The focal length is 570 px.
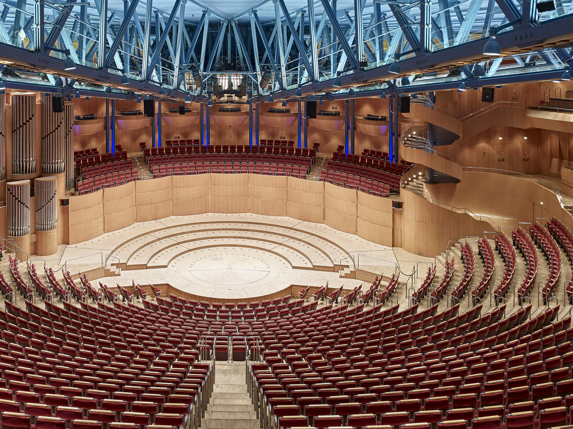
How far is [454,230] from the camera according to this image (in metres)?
21.1

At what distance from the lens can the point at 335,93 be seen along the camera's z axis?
62.6 ft

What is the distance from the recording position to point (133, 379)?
8.77 m

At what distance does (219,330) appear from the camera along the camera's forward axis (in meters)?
13.1

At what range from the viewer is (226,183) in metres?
27.1

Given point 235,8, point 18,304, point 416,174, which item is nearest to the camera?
point 18,304

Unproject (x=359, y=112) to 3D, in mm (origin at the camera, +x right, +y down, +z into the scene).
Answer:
(3661, -5205, 29268)

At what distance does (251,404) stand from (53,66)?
246 inches

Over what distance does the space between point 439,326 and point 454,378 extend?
3.72 metres

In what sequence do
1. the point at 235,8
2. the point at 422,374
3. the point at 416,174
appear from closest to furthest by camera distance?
the point at 422,374
the point at 235,8
the point at 416,174

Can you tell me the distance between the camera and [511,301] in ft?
46.1

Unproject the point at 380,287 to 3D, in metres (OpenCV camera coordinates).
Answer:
(2.87, 2.22, 18.27)

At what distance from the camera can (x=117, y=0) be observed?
16.4m

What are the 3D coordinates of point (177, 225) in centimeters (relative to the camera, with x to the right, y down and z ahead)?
(-474, 45, 2462)

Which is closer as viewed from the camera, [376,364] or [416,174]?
[376,364]

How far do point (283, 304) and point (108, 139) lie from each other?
15.5 m

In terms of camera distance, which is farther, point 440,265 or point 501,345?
point 440,265

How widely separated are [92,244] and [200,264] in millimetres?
4576

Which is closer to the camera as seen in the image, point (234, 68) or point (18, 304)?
point (18, 304)

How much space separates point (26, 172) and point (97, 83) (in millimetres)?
9952

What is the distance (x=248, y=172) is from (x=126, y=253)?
8.28 metres

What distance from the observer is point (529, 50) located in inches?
241

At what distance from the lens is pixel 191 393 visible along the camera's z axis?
8.07 meters
